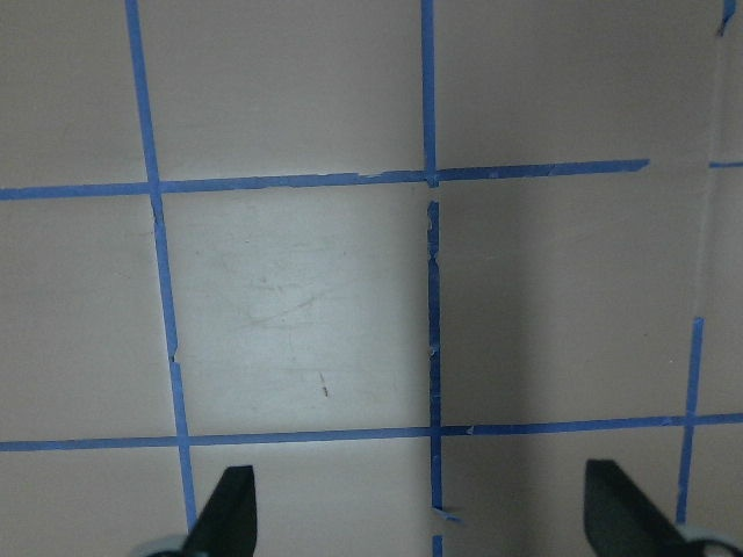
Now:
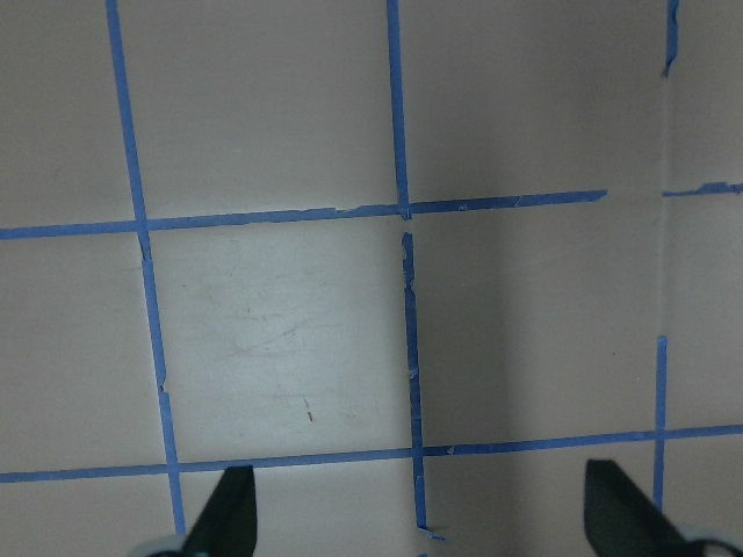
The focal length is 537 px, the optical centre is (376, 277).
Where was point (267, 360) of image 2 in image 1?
[283, 332]
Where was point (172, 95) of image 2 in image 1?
[187, 49]
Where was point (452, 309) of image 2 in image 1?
[477, 283]
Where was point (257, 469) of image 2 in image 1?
[269, 446]
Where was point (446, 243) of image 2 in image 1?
[474, 213]
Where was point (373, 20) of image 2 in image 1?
out of view
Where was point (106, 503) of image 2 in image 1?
[115, 473]
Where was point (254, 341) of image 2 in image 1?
[270, 312]
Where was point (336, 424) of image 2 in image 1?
[352, 400]
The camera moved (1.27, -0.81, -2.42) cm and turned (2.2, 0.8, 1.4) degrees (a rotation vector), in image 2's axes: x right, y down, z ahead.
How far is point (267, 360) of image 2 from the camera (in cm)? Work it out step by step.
In image 1: (283, 332)
Lens distortion: small
With the camera's turn undone = (283, 332) rotated by (-2.2, -0.8, -1.4) degrees = (276, 355)
Disparity in x = 276 - 267 = 9 px, too small to triangulate
Estimated depth ≈ 51.3 cm
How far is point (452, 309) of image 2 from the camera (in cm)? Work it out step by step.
In image 1: (477, 283)
Lens distortion: small
With the camera's turn undone = (477, 283) rotated by (-2.2, -0.8, -1.4) degrees = (470, 301)
Disparity in x = 470 - 452 = 18 px
Pixels from centre = 470 - 376 = 94 px
Depth = (focal length × move right - pixels from centre × move ahead) / disparity = (537 × 1.27 - 94 × (-2.42)) / 18 = (681.99 - (-227.48)) / 18 = 909.47 / 18 = 50.5 cm
